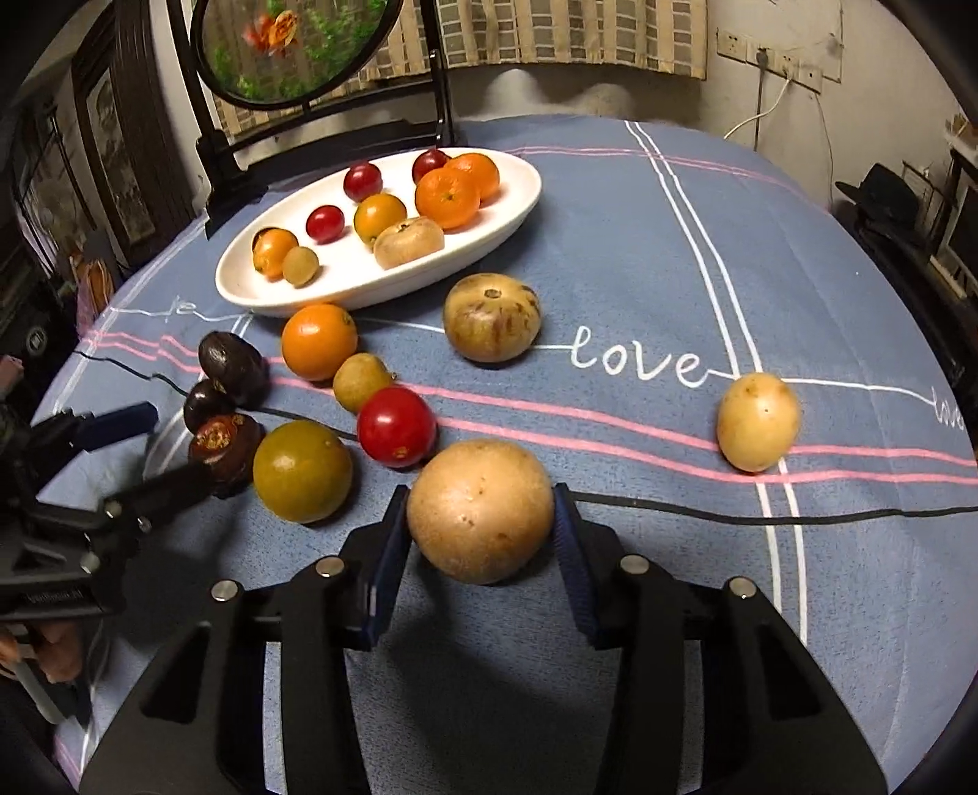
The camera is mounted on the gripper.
To help someone find the big tan round fruit seen at column 480, row 503, should I tell them to look left of the yellow-green fruit seen at column 304, row 468 in the image? -> No.
Suppose a toss meant for the big tan round fruit seen at column 480, row 503 hit the yellow-green fruit seen at column 304, row 468 instead. Did it go wide to the right or left of the target, as seen by the camera? -> Left.
Would the blue cloth seen at column 680, row 266 appear on the left or right if this photo were shown mirrored? -> Left.
